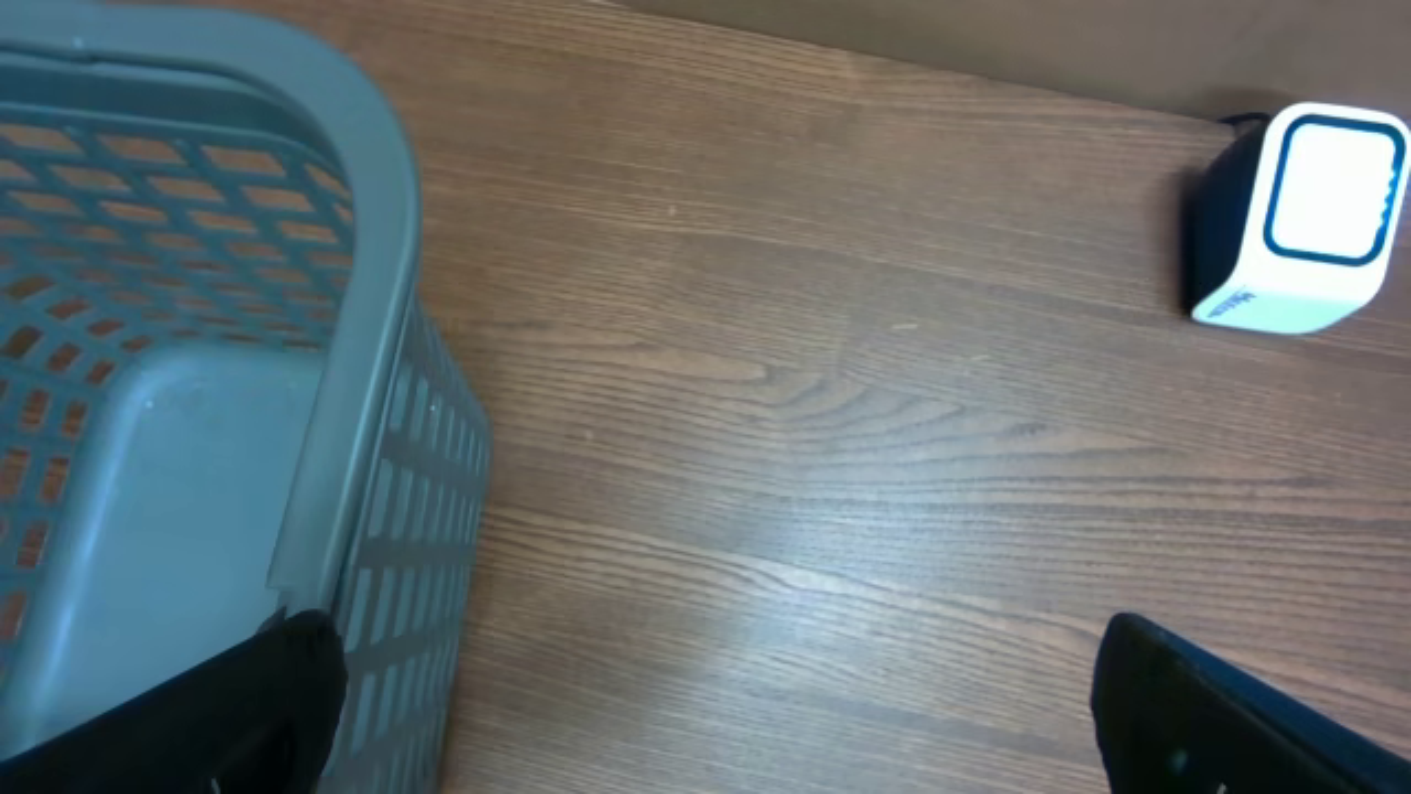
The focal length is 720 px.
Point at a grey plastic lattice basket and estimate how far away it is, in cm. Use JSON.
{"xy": [248, 431], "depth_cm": 44.5}
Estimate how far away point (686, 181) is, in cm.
50.7
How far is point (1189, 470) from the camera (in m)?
0.465
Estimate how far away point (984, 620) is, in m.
0.440
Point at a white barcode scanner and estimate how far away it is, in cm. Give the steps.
Pixel: (1295, 201)
Endpoints: (1280, 331), (1309, 103)
Apparent size = √((1309 − 1280)² + (331 − 103)²) = 230 px
Physical size ≈ 14.1 cm
Depth = focal length × physical size ÷ apparent size = 720 × 14.1 ÷ 230 = 44.1 cm
